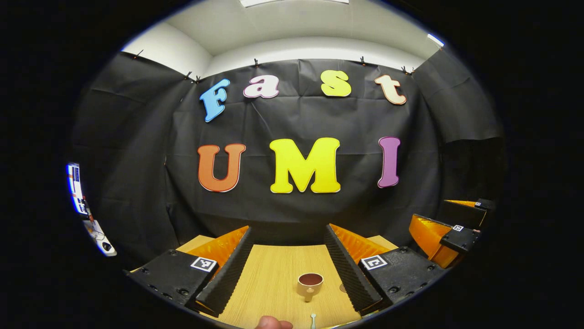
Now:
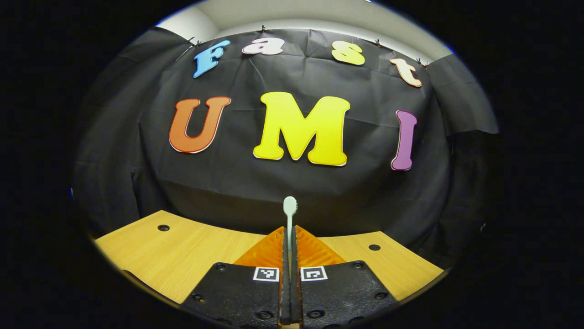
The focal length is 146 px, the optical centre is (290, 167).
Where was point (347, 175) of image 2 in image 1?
[342, 197]
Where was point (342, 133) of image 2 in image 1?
[335, 167]
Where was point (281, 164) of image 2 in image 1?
[292, 196]
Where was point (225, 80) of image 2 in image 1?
[235, 126]
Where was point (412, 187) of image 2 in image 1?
[402, 198]
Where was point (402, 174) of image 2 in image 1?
[391, 188]
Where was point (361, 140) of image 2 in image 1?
[351, 169]
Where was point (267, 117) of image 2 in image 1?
[277, 161]
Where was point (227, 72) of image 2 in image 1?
[236, 118]
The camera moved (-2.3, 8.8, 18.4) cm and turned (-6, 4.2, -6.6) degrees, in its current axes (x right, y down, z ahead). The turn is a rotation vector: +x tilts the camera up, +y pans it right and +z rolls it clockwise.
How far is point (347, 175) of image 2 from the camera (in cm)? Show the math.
Same point in image 1: (342, 197)
Lens distortion: too large to triangulate
Estimated depth: about 52.2 cm
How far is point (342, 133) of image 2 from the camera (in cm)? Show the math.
Same point in image 1: (335, 167)
Lens distortion: too large to triangulate
Estimated depth: about 51.1 cm
